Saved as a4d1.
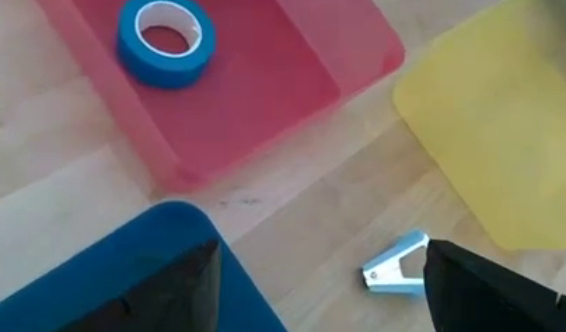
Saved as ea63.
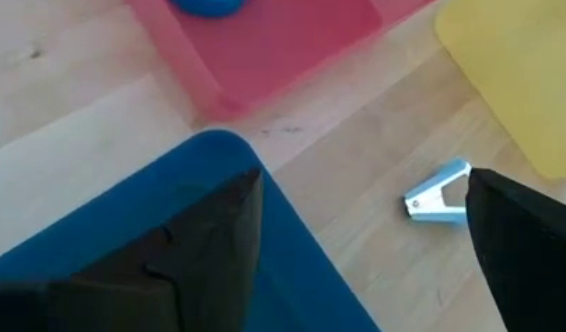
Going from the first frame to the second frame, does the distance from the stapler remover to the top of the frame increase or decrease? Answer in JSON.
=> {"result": "decrease"}
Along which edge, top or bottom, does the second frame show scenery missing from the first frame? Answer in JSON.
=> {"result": "bottom"}
